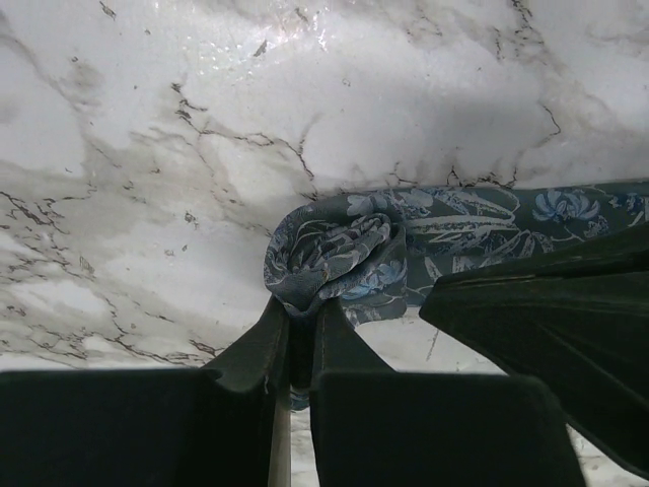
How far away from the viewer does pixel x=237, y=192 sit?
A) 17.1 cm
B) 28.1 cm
A
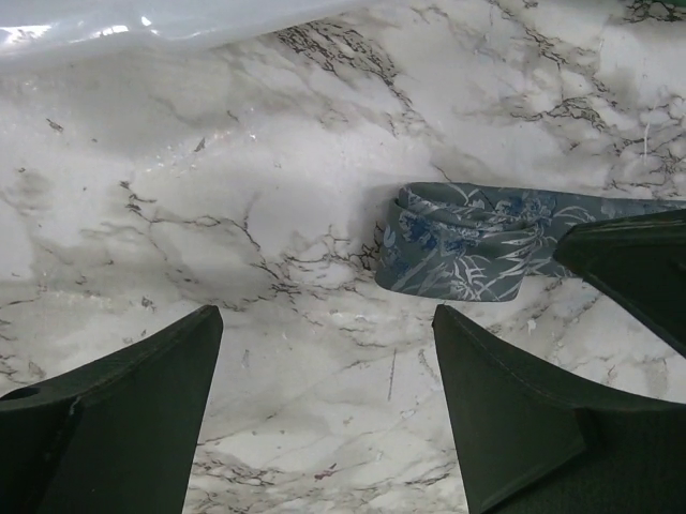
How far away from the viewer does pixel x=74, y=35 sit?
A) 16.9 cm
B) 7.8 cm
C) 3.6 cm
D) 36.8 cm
B
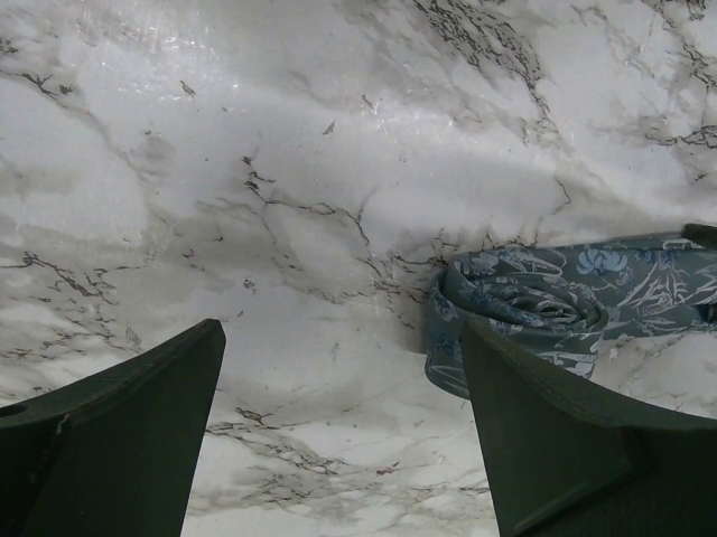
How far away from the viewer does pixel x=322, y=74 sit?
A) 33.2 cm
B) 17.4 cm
B
